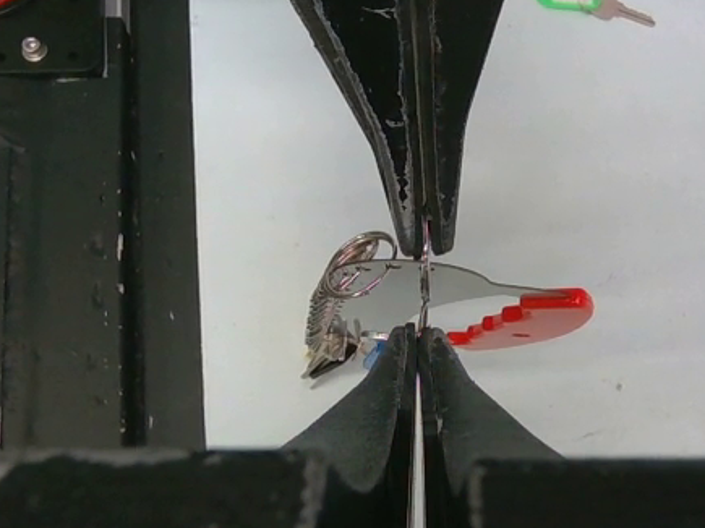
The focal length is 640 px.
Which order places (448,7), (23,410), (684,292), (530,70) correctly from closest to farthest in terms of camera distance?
1. (448,7)
2. (23,410)
3. (684,292)
4. (530,70)

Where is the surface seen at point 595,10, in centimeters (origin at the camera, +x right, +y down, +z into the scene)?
(17.8, -18.6, 44.6)

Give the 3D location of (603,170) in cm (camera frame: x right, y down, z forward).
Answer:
(17.0, -6.3, 41.4)

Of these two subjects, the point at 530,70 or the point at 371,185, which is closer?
the point at 371,185

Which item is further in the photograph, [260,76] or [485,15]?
[260,76]

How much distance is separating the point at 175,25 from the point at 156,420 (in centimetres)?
25.1

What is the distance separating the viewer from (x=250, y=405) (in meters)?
0.365

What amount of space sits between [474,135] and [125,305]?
23.9cm

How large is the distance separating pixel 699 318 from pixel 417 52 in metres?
0.351

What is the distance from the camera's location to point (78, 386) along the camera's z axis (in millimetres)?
360

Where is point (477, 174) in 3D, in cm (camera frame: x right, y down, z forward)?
(8.1, -5.9, 40.7)

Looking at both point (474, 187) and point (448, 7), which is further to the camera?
point (474, 187)

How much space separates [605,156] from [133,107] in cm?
31.0

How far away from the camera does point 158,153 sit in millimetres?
409

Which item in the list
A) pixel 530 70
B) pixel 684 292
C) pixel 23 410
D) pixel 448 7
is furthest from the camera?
pixel 530 70

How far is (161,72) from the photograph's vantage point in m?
0.421

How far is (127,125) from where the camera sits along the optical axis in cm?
40.6

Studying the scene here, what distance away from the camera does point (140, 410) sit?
367 millimetres

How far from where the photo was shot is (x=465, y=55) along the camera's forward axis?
0.393ft

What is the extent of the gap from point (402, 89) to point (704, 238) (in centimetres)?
36.0

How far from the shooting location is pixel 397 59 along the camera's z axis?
0.121m

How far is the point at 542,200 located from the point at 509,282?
0.202 feet

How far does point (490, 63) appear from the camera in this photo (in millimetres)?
429
